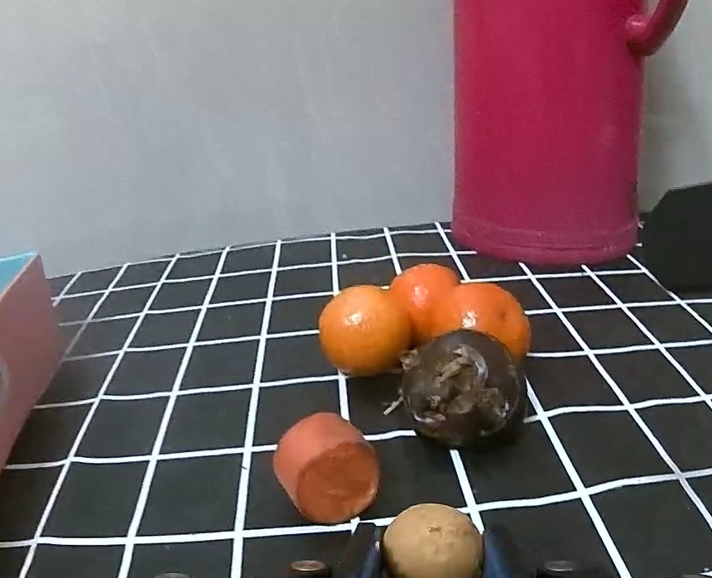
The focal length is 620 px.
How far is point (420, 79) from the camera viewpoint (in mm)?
457

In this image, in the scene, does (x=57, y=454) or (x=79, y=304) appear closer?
(x=57, y=454)

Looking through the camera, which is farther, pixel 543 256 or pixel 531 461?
pixel 543 256

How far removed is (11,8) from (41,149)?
125 mm

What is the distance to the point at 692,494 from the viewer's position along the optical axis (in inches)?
7.21

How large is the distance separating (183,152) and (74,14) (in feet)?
0.49

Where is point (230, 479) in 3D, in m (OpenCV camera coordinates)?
(-0.048, 0.069, 0.217)

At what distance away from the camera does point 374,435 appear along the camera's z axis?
0.23 m

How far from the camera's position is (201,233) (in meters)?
0.49

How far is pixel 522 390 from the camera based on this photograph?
0.717ft

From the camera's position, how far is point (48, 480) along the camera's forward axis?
0.725 ft

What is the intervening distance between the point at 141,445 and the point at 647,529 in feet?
0.64

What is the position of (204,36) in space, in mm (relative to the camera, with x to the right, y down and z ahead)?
(-117, -194, 434)

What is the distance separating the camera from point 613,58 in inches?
13.03

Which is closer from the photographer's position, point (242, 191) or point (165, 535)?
point (165, 535)

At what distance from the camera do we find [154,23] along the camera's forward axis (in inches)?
16.80

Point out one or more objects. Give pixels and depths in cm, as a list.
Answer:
- dark brown fruit [464,391]: 21.3 cm
- small tan round fruit [434,548]: 12.5 cm
- tall magenta thermos [550,43]: 33.2 cm

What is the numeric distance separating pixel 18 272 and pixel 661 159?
48.9cm
